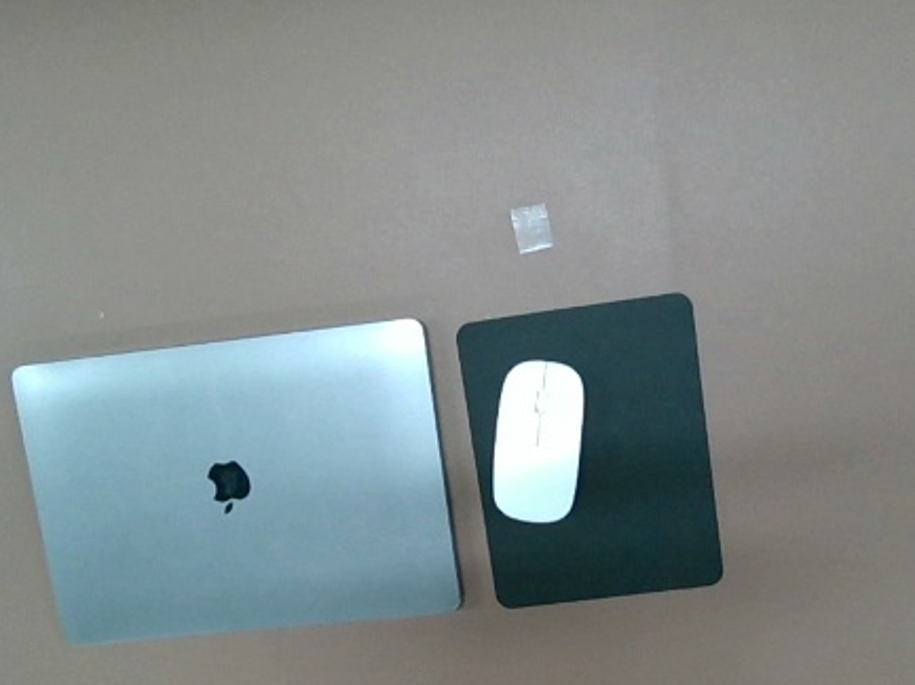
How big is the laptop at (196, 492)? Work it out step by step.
Actual span ~ 30.5 cm
Endpoints: (39, 512), (442, 463)
Span in the image = sqrt((442 - 39)**2 + (512 - 463)**2) = 406 px
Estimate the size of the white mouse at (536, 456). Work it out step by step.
Actual span ~ 10.9 cm
Endpoints: (530, 520), (545, 362)
Span in the image = sqrt((545 - 530)**2 + (520 - 362)**2) = 159 px
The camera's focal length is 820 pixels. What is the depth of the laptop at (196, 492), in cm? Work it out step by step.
Distance from the camera = focal length * actual span / span in the image = 820 * 30.5 / 406 = 61.6 cm
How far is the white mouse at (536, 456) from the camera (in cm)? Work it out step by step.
Distance from the camera = focal length * actual span / span in the image = 820 * 10.9 / 159 = 56.2 cm
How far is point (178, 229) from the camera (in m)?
0.575
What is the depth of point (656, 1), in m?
0.533
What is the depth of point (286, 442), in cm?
58.1
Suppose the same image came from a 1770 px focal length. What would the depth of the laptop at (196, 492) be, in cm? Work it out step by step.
Distance from the camera = focal length * actual span / span in the image = 1770 * 30.5 / 406 = 133.0 cm
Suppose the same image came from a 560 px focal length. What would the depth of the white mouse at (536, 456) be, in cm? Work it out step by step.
Distance from the camera = focal length * actual span / span in the image = 560 * 10.9 / 159 = 38.4 cm
